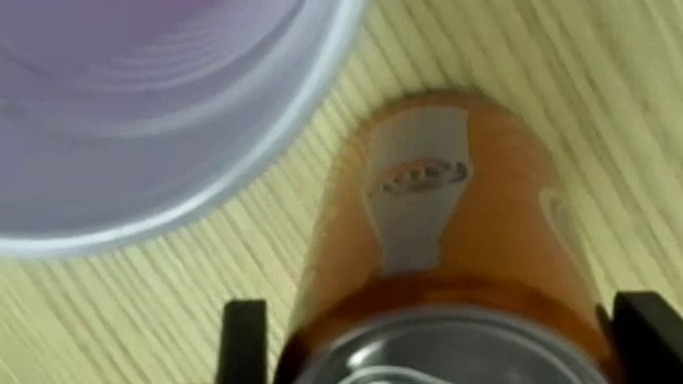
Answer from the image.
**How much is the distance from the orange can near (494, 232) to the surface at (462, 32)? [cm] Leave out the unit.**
8.0

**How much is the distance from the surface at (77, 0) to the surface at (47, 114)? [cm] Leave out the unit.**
3.6

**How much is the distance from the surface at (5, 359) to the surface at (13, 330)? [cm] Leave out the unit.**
1.1

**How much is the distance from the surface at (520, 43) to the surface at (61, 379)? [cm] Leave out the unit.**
15.7

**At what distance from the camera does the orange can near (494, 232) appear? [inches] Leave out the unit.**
6.2

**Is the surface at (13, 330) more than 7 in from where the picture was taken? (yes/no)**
Yes.

